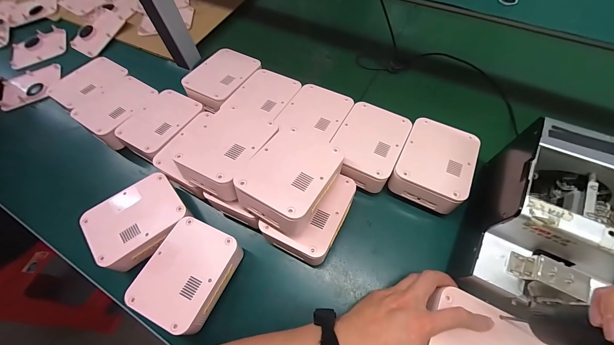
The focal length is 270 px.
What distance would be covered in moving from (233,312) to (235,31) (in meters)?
0.603

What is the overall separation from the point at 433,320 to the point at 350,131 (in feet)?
0.866

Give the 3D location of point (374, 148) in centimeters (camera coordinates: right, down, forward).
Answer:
(10.0, -3.5, 39.4)

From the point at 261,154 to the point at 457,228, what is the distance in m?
0.298

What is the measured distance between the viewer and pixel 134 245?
36.6 centimetres

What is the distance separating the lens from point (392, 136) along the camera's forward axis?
40.6 cm

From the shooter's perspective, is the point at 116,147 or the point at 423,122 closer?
the point at 423,122

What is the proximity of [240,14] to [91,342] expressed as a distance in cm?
130.3

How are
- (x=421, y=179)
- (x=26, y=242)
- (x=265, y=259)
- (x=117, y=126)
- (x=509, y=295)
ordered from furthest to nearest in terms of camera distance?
(x=26, y=242) > (x=117, y=126) > (x=265, y=259) > (x=421, y=179) > (x=509, y=295)

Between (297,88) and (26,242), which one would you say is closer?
(297,88)

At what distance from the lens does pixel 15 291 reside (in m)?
0.706

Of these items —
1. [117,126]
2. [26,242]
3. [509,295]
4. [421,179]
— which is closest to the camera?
[509,295]

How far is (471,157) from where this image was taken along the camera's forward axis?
0.380 meters

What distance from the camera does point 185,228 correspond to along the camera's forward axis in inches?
14.86

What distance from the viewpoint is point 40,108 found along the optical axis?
0.612 m

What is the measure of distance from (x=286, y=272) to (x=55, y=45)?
0.752 m

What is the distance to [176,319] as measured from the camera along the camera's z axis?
0.320 meters

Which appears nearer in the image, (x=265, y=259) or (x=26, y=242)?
(x=265, y=259)

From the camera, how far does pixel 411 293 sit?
11.84 inches

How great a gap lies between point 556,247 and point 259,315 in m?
0.371

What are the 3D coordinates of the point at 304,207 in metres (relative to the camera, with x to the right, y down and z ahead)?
(-0.003, 0.040, 0.301)

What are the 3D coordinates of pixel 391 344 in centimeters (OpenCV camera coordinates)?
(8.4, 17.3, 26.7)

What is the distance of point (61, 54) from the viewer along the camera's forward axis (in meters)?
0.618
